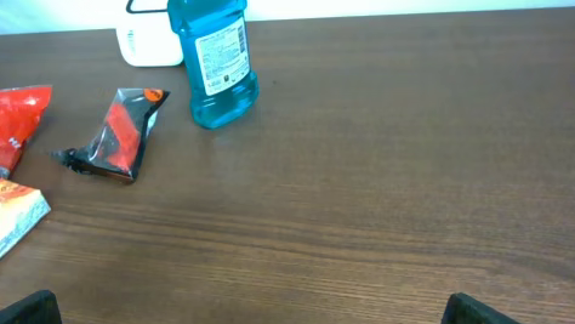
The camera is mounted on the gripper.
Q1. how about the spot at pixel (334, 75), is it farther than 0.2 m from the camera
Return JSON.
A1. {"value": true}

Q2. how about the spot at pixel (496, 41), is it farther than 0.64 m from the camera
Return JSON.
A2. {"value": false}

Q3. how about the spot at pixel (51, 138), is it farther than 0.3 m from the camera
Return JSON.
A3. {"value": true}

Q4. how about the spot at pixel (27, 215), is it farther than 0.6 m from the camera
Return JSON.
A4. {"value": false}

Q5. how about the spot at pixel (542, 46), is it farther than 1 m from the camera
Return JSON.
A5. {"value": false}

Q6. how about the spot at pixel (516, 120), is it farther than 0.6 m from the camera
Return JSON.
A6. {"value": false}

